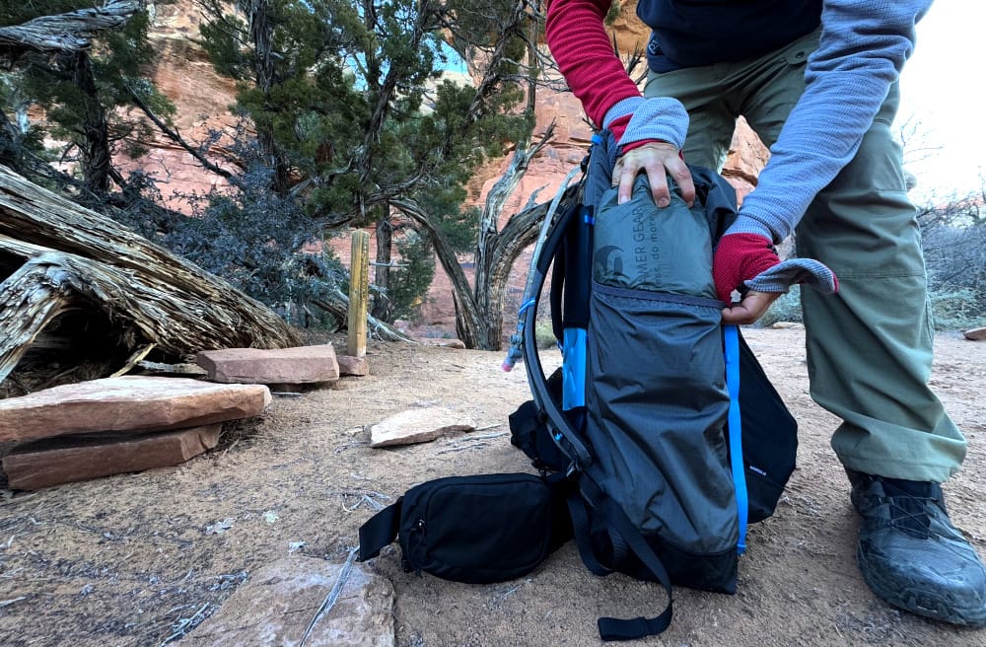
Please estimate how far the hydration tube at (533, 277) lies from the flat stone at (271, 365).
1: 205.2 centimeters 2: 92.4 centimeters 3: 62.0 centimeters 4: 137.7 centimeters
2
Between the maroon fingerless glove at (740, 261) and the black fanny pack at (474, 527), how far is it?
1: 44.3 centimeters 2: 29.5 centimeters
1
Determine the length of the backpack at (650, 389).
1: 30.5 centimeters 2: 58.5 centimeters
2
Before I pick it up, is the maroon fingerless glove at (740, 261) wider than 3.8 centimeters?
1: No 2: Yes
2
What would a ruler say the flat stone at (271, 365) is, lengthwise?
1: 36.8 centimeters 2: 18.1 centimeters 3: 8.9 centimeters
1
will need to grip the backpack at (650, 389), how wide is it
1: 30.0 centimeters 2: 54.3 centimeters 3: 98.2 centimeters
1
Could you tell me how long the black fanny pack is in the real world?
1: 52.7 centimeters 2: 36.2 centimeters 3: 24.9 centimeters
3
